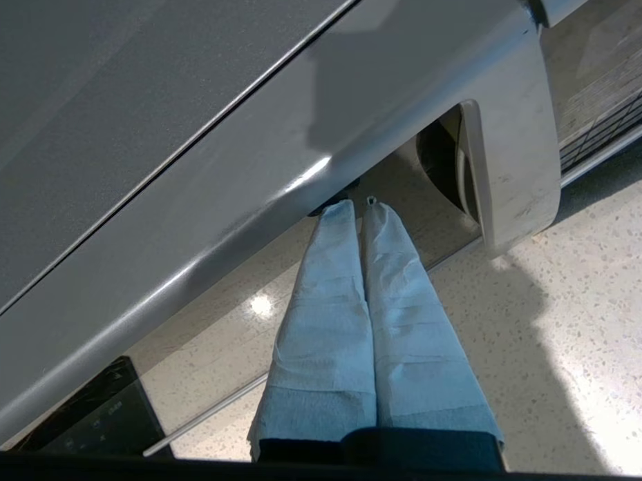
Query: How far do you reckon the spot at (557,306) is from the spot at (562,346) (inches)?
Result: Roughly 1.1 in.
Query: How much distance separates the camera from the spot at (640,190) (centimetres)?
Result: The camera is 31.3 cm from the spot at (640,190).
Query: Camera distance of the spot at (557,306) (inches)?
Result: About 12.8 in.
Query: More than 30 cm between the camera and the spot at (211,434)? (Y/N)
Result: Y.
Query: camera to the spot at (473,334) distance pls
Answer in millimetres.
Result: Looks like 343 mm.
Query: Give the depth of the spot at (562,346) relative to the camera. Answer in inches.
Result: Its depth is about 12.6 in.
